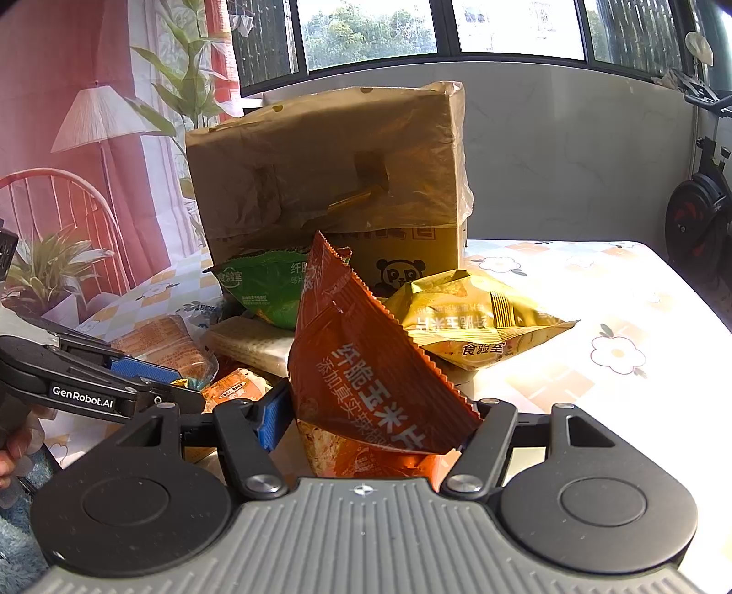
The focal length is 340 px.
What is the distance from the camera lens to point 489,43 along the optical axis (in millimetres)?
1207

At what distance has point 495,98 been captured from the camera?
4.027 ft

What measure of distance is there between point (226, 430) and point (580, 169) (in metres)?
1.723

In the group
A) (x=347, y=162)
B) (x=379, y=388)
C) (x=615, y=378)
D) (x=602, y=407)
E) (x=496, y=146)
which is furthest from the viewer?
(x=496, y=146)

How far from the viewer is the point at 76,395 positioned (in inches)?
4.60

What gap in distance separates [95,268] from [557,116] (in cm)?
173.1

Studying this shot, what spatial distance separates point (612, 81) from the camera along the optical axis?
3.344ft

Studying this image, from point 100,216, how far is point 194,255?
0.236 metres

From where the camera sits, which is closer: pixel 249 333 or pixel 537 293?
pixel 249 333

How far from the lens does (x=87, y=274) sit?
0.487 metres

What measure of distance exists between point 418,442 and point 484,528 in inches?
2.00

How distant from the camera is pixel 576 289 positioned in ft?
1.133

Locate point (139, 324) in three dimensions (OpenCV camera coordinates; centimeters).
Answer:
(-32.4, 3.4, 41.9)

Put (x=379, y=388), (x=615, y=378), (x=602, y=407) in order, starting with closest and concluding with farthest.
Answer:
(x=379, y=388)
(x=602, y=407)
(x=615, y=378)

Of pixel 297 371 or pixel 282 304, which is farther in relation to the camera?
pixel 282 304

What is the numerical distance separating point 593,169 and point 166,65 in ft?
5.589

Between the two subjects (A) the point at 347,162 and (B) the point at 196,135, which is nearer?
(A) the point at 347,162

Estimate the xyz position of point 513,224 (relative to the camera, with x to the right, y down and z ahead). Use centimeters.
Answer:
(71.6, -36.9, 149.0)

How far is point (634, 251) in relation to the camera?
16.46 inches

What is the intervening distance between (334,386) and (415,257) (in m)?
0.217

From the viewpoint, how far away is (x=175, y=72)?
59.5cm

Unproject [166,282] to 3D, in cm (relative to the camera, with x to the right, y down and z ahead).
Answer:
(-36.3, -3.6, 55.9)

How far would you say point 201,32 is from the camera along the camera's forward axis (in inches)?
24.55
